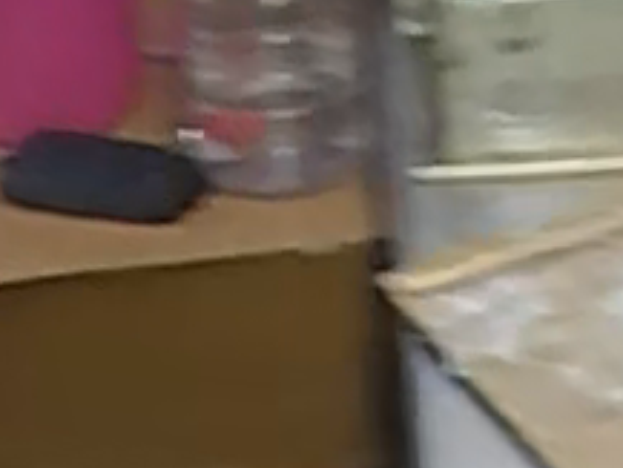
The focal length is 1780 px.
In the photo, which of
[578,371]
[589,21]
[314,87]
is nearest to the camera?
[578,371]

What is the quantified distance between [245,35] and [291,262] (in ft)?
0.38

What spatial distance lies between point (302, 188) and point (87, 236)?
0.379 feet

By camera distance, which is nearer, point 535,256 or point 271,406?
point 535,256

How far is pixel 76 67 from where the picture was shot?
1.21 meters

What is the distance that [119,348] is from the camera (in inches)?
35.81

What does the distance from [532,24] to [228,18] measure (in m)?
0.20

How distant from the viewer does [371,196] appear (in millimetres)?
892

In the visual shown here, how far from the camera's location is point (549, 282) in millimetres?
667

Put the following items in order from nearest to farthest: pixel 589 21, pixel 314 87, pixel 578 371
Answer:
pixel 578 371, pixel 589 21, pixel 314 87

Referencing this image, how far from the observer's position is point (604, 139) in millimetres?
734

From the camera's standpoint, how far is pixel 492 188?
2.442 ft

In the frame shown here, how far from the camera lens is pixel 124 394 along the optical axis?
923mm

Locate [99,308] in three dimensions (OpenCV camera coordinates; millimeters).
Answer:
(-106, 37, 886)

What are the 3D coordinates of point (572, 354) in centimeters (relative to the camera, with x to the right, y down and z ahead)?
(9.3, 4.3, 63.6)

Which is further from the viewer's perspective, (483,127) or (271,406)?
(271,406)

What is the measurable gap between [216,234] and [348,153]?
0.09 meters

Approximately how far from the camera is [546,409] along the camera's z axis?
60.3cm

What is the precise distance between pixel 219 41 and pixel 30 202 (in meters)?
0.13

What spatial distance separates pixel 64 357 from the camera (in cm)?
90.3

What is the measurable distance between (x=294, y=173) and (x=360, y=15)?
8.7cm

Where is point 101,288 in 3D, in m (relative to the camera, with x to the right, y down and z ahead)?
(-0.103, 0.027, 0.877)
